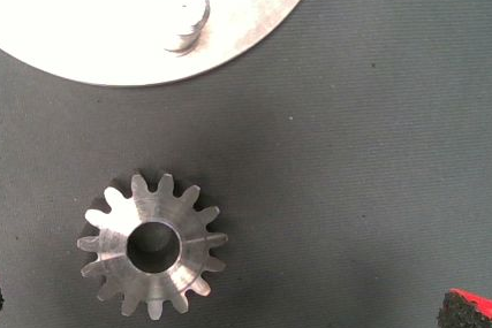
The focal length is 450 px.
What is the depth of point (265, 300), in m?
0.155
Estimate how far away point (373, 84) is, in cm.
15.2
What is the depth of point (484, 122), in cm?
15.7
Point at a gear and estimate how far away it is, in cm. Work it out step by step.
Position in the image: (153, 243)
Opposite edges: (121, 293), (190, 186)
Span in pixels = sqrt((190 - 121)^2 + (293 - 186)^2) = 127 px
Actual span: about 3.8 cm
Distance = focal length * actual span / span in pixels = 450 * 3.8 / 127 = 13.5 cm
